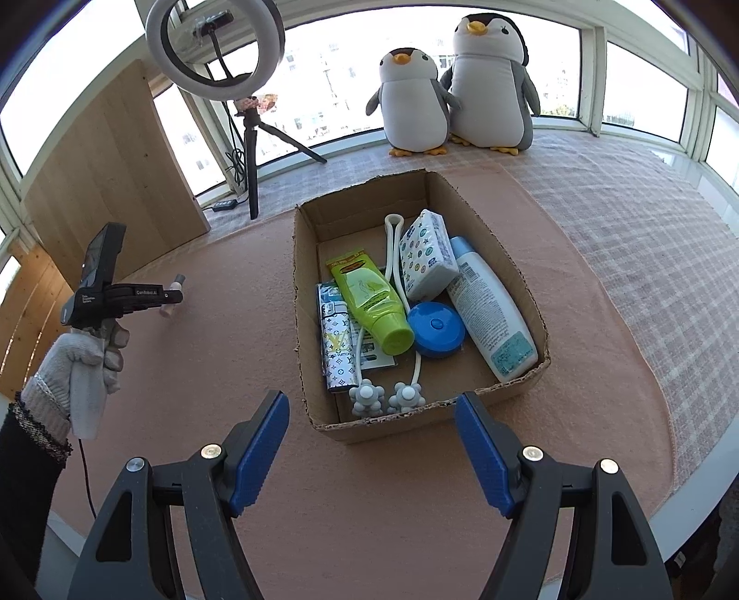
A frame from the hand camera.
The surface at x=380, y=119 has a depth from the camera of 51cm.
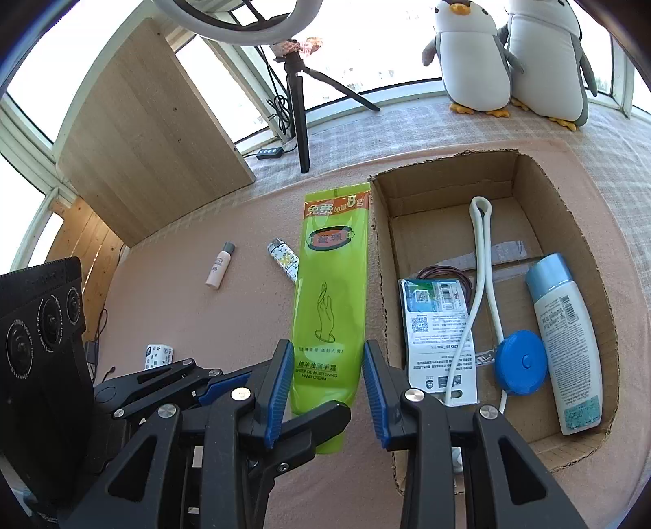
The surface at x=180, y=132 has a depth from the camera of 33cm.
